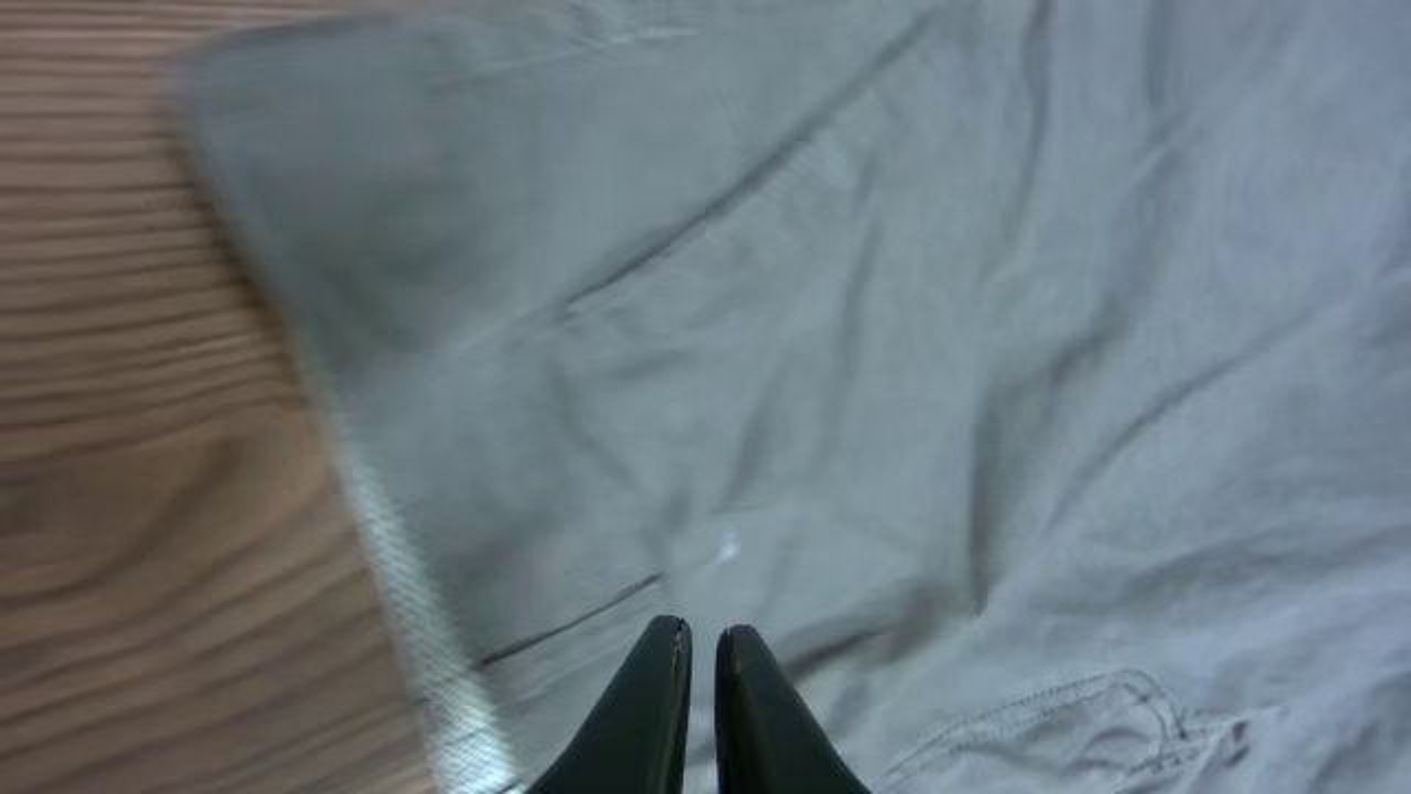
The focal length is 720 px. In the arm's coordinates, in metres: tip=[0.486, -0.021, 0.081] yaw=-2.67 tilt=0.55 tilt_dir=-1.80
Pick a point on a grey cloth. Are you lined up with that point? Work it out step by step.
Grey cloth: at (995, 331)
Spot straight below the gripper: (570, 518)
Offset right in the image ≈ 0.135 m
Offset up in the image ≈ 0.050 m
Image right, in the arm's axes = (cos(yaw), sin(yaw)) = (cos(-2.67), sin(-2.67)) = (-0.891, -0.454)
Image up, in the arm's axes = (-sin(yaw), cos(yaw)) = (0.454, -0.891)
Move = offset right × image right + offset up × image up = 0.135 × (-0.891, -0.454) + 0.050 × (0.454, -0.891) = (-0.098, -0.106) m
New position = tip + move = (0.486, -0.021) + (-0.098, -0.106) = (0.388, -0.127) m
Length of the move = √((-0.098)² + (-0.106)²) = 0.144 m
Lined up (within 0.02 m)? 0.144 ≥ 0.02, so no
